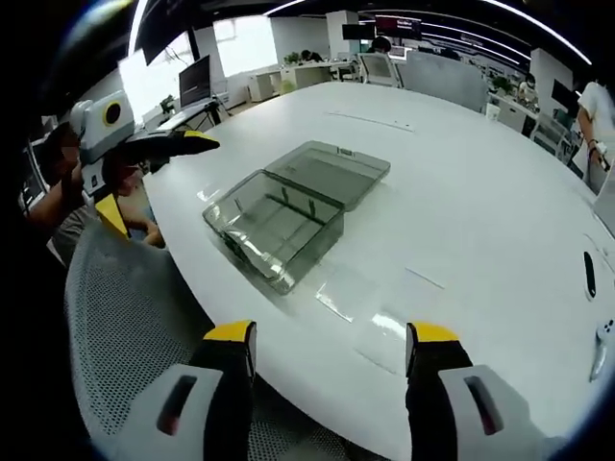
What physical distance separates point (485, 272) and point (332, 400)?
9.05 inches

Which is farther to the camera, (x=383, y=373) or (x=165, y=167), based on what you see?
(x=165, y=167)

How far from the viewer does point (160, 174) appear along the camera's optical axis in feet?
1.60

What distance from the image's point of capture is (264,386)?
0.15 metres

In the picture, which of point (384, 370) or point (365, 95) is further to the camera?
point (365, 95)

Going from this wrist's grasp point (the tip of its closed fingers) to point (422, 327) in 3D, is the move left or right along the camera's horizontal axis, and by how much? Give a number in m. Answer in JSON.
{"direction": "right", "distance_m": 0.041}

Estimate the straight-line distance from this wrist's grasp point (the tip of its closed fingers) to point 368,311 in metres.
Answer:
0.07

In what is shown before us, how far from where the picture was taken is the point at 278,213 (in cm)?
29.3

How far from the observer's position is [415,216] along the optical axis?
0.26 metres

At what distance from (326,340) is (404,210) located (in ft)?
0.66

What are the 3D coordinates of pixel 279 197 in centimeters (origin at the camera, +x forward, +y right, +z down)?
(30.7, -6.9, -5.7)

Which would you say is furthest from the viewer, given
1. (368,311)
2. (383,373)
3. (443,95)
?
(443,95)

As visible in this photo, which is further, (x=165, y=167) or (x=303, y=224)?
(x=165, y=167)

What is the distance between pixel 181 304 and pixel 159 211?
27.3cm

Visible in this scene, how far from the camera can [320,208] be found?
25.9 cm

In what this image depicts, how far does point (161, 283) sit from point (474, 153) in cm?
68.7

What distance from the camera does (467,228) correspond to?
24.0 centimetres

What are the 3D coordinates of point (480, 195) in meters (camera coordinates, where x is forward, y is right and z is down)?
(0.279, 0.282, -0.069)

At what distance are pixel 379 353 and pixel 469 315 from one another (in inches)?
4.33

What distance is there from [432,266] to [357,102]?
2.283ft

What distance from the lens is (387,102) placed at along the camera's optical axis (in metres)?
0.64

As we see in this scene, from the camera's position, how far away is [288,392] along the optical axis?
0.14 m

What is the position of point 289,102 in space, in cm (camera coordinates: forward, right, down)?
(74.8, -15.0, -58.1)

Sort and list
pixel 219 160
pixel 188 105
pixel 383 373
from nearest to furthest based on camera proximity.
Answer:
pixel 383 373, pixel 219 160, pixel 188 105

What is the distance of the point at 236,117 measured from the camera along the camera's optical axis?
2.344 ft

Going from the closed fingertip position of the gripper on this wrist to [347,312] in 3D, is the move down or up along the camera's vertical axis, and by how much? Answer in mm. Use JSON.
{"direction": "down", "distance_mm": 24}

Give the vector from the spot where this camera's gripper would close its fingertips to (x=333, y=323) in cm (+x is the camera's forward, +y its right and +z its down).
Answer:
(6.0, -0.1, 3.3)
